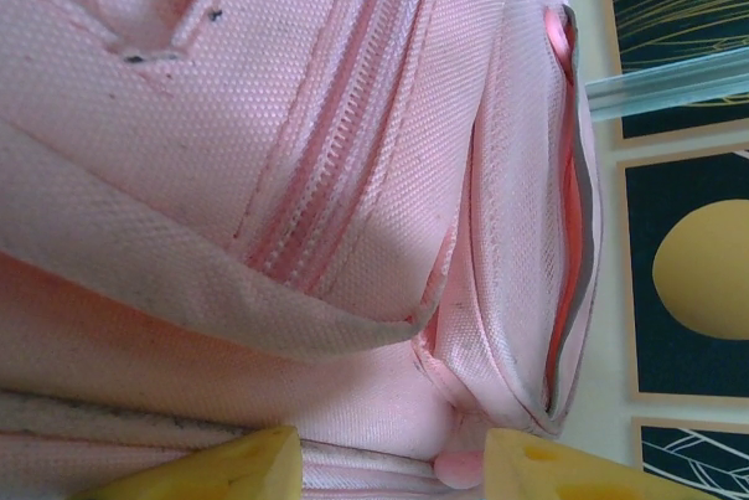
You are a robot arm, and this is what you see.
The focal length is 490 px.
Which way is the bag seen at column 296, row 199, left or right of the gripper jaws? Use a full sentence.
To reach the bag seen at column 296, row 199, the hand has to go left.
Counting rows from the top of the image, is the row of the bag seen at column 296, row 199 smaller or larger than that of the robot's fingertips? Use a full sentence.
The row number is smaller for the bag seen at column 296, row 199.
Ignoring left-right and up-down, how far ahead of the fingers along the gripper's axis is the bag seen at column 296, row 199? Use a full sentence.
The gripper's remaining advance to be level with the bag seen at column 296, row 199 is 0.6 in.
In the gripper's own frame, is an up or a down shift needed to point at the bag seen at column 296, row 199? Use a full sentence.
In the gripper's frame, pointing straight at the bag seen at column 296, row 199 requires the gripper to move up.
